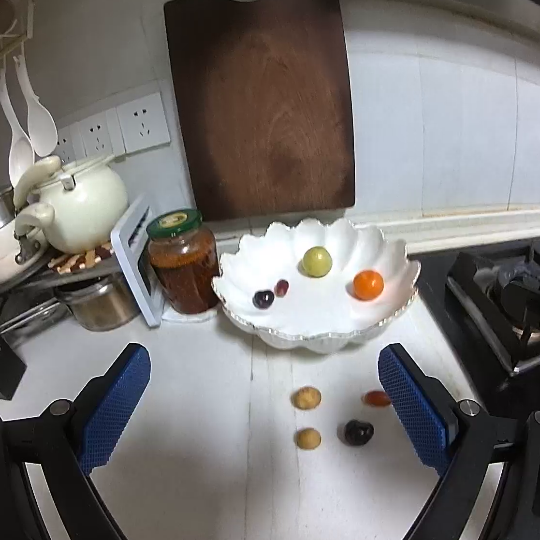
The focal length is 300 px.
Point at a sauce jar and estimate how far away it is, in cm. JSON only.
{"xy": [184, 269], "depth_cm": 39.6}
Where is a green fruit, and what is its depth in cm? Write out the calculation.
Pixel: (317, 261)
Edges: (305, 274), (328, 251)
Size in the image = sqrt((328 - 305)^2 + (274 - 251)^2) = 33 px
True size: about 5.1 cm
Distance from the camera = focal length * true size / size in the image = 300 * 5.1 / 33 = 46.4 cm
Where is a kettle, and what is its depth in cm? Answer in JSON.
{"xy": [84, 206], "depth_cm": 35.9}
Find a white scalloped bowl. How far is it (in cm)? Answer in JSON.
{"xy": [384, 244], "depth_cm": 44.6}
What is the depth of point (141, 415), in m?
0.302
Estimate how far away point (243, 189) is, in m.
0.472
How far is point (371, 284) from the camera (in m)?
0.394
